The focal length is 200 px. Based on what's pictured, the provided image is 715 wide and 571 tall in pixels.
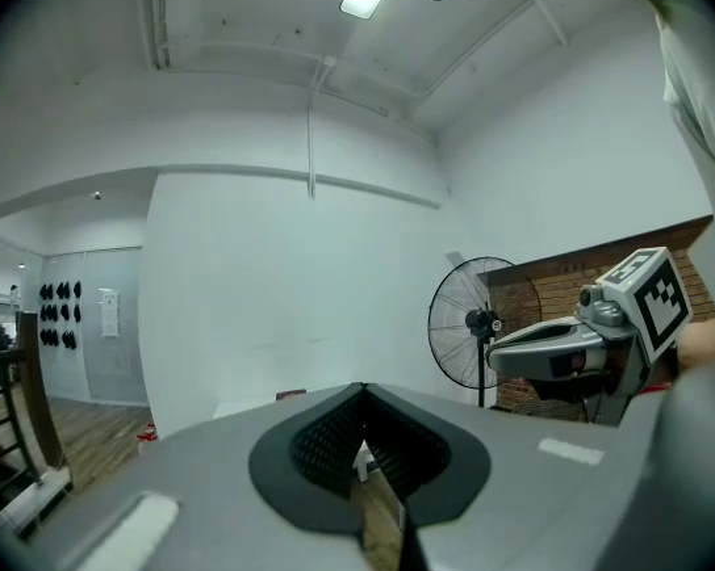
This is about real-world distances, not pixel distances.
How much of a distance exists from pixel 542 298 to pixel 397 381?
51.74 inches

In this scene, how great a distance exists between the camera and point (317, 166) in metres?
1.22

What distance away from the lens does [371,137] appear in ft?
4.89

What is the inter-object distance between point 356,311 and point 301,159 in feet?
3.53

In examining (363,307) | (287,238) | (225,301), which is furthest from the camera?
(363,307)

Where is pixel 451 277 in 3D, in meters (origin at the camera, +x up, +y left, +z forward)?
(0.050, -0.557, 1.110)

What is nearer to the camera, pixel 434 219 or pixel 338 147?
pixel 338 147

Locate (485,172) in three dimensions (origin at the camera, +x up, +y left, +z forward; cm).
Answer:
(103.8, -115.6, 148.5)

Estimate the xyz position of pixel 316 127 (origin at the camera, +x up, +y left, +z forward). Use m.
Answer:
(1.194, 0.312, 1.265)

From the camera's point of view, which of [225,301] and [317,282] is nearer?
[225,301]

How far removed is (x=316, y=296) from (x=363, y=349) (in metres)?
0.45

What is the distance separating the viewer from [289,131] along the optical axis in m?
1.17

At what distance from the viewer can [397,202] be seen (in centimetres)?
156.1

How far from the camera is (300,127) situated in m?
1.22

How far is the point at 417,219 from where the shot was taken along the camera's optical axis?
1.63 m

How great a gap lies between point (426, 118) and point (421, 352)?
7.664 ft

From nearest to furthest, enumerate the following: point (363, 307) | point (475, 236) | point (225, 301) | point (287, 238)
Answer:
point (225, 301), point (287, 238), point (363, 307), point (475, 236)

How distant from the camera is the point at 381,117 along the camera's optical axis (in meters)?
1.60

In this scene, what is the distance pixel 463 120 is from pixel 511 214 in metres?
1.21

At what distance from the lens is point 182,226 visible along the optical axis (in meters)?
0.86

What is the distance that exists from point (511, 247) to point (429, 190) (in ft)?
2.88

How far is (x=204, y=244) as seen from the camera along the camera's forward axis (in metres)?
0.91

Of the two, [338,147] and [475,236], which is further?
[475,236]
